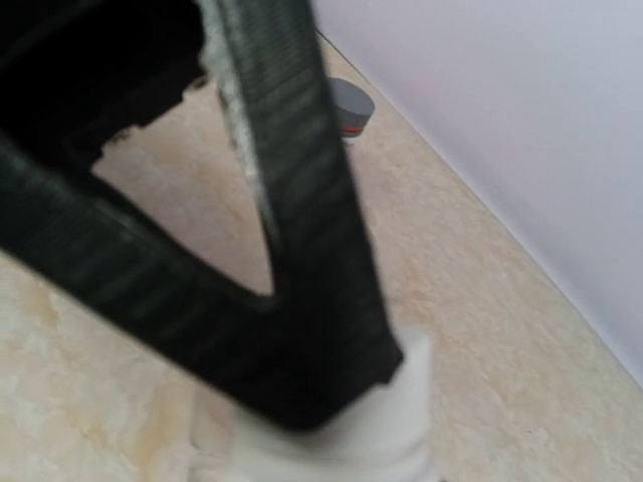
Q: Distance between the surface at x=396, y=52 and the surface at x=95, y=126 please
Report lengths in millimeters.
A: 698
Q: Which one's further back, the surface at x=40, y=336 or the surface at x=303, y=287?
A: surface at x=40, y=336
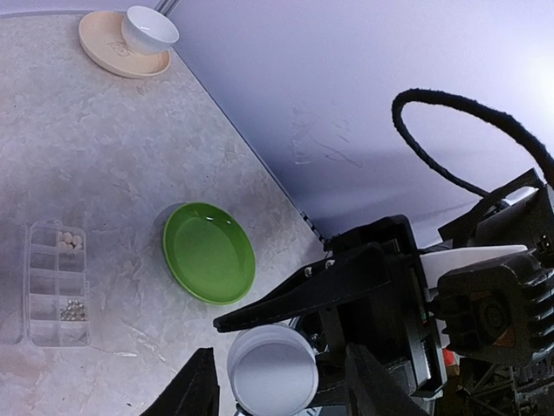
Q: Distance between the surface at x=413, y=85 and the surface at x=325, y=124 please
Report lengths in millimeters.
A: 206
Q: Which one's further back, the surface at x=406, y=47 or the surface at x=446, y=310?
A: surface at x=406, y=47
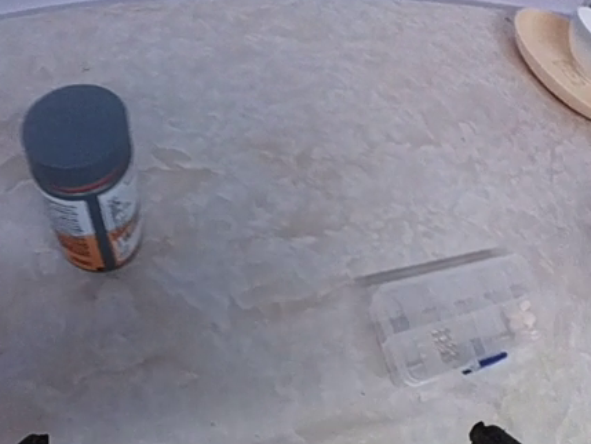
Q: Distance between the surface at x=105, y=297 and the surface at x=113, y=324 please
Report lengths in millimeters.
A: 18
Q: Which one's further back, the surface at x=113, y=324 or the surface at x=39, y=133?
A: surface at x=113, y=324
